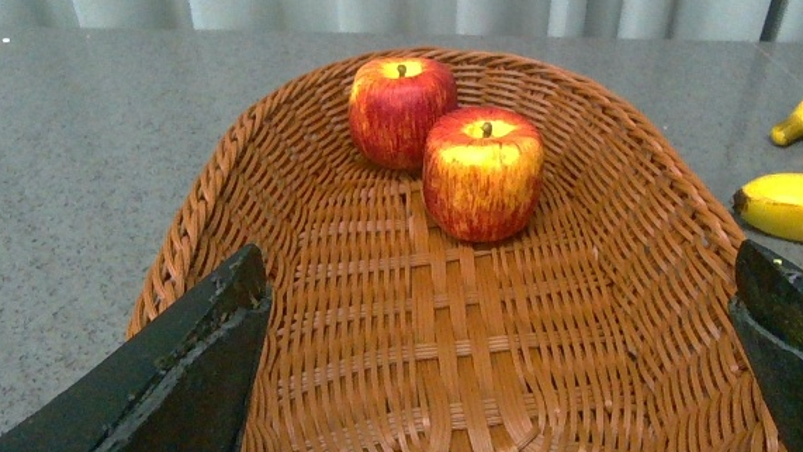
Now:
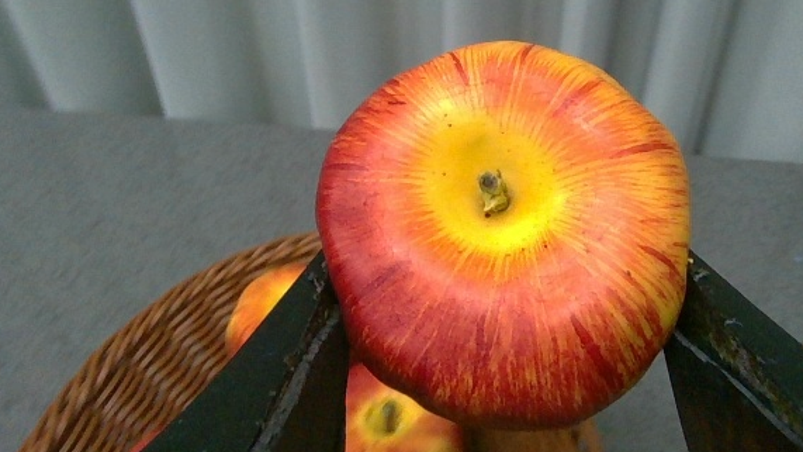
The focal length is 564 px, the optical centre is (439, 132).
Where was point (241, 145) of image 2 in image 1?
[276, 44]
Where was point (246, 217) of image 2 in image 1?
hidden
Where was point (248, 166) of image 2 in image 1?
[289, 55]
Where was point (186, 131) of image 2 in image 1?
[220, 37]
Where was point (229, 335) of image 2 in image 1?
[356, 94]
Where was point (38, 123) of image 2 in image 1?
[71, 36]
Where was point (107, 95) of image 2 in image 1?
[136, 12]
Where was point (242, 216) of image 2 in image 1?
hidden
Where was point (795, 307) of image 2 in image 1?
[766, 114]
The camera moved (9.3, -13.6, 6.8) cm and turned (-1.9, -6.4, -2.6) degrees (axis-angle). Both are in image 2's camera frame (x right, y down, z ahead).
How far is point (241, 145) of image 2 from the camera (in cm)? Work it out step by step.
Same point in image 1: (276, 44)
Lens distortion: small
With the camera's turn undone = (276, 44) rotated by (1.9, 6.4, 2.6) degrees = (346, 21)
Parallax in y = 21 − 145 = -124 px
Pixels from centre = 21 − 132 = -111 px
Depth = (focal length × move down − pixels from centre × move ahead) / parallax = (564 × (-13.6) − (-111) × 6.8) / (-124) = (-7670.4 − (-754.8)) / (-124) = -6915.6 / (-124) = 55.8 cm
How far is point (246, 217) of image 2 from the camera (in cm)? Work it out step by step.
Same point in image 1: hidden, so can't triangulate
Depth by eye ≈ 45.9 cm
